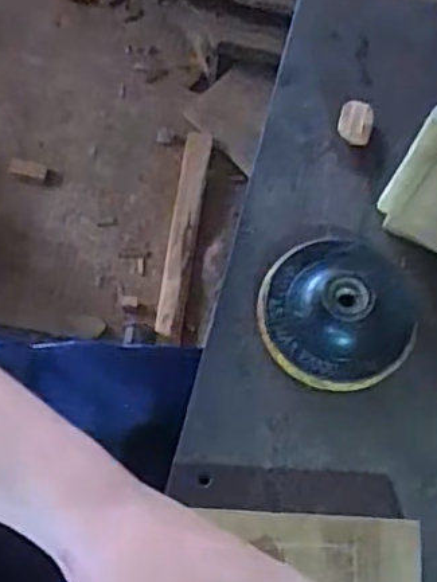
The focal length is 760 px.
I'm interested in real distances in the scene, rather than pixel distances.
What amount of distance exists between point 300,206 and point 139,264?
30.15 inches

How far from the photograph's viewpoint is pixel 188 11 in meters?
1.309

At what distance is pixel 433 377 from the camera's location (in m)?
0.446

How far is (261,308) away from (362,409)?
0.271 feet

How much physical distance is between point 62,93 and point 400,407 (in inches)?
41.99

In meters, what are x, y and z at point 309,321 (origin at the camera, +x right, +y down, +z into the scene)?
(0.052, 0.019, 0.438)

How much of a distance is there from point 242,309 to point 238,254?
37 millimetres

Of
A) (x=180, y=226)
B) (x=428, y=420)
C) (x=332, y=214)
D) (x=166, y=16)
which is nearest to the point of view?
(x=428, y=420)

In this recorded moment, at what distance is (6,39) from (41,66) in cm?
7.5

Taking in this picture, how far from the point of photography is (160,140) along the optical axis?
1.339 meters

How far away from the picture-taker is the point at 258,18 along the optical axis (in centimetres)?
125.6

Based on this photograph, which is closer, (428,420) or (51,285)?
(428,420)

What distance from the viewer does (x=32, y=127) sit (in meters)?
1.367

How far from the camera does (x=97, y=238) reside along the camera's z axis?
49.21 inches

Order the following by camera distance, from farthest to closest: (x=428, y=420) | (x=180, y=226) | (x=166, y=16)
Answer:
(x=166, y=16)
(x=180, y=226)
(x=428, y=420)

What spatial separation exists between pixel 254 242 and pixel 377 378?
11.0 cm

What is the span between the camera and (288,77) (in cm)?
52.8

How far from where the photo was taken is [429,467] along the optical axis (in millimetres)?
426

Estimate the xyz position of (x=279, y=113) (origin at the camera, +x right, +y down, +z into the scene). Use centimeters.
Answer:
(3.8, -11.0, 51.8)

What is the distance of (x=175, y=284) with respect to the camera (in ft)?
4.014

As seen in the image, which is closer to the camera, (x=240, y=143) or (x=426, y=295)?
(x=426, y=295)

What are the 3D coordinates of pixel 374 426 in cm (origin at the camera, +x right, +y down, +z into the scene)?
(8.9, 7.8, 43.2)

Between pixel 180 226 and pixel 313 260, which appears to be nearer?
pixel 313 260
